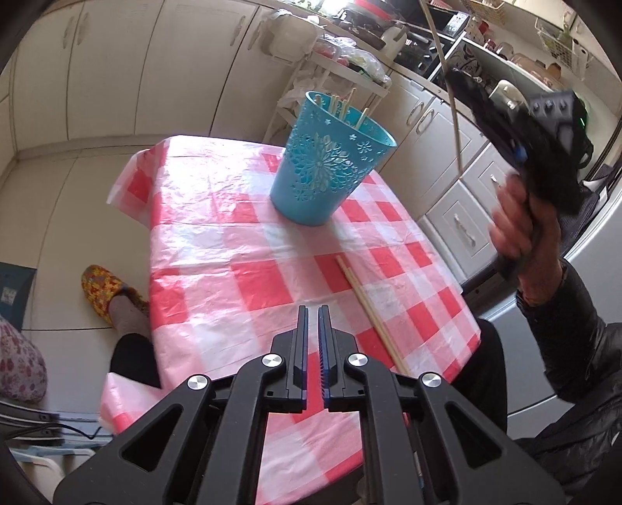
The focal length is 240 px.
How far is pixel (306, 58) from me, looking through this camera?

Maybe 0.695 m.

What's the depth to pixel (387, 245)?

0.404 m from the camera.

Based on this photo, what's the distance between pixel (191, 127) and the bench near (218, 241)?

The distance is about 0.948 m.

